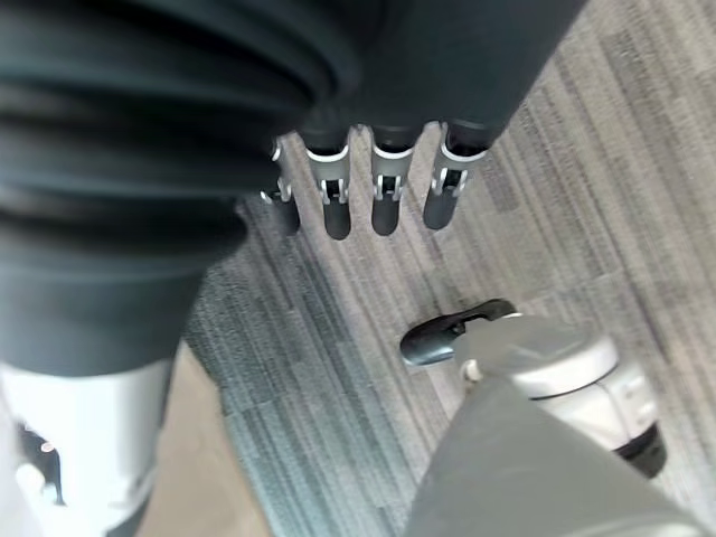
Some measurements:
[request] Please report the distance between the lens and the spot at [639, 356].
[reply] Roughly 0.545 m
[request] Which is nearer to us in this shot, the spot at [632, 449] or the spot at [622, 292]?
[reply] The spot at [632, 449]
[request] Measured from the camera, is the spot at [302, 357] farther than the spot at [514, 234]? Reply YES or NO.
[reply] YES
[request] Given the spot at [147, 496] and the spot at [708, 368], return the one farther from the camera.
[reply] The spot at [708, 368]
